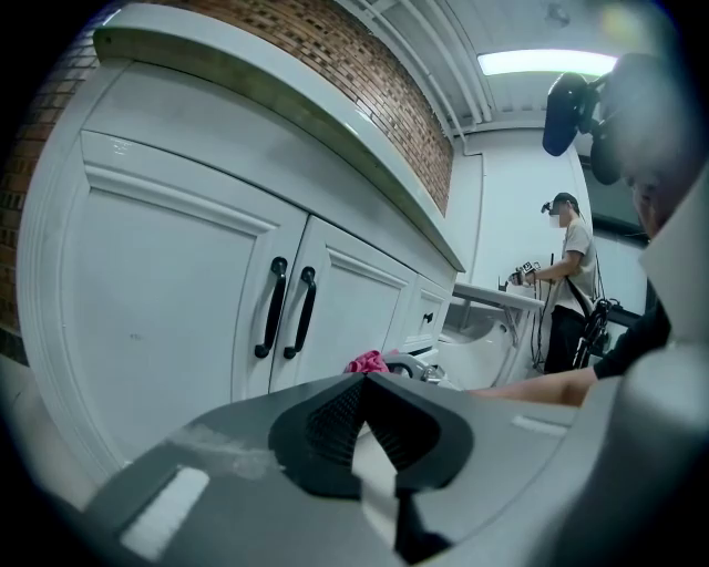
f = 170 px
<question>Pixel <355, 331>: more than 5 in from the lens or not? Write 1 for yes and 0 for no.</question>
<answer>1</answer>
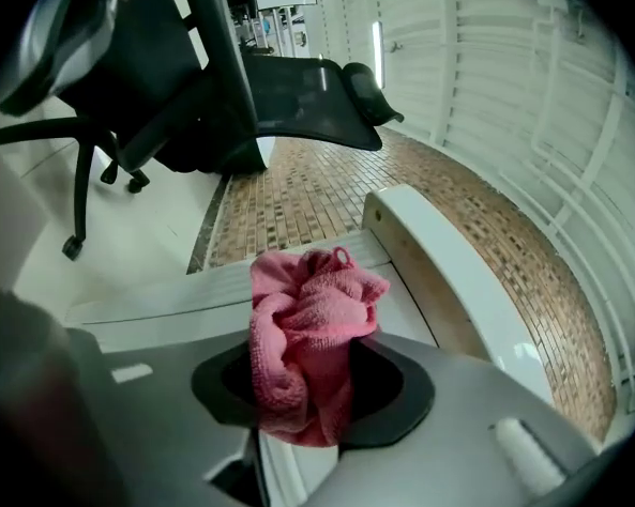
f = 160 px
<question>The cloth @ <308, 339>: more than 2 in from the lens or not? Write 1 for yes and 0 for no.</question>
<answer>1</answer>
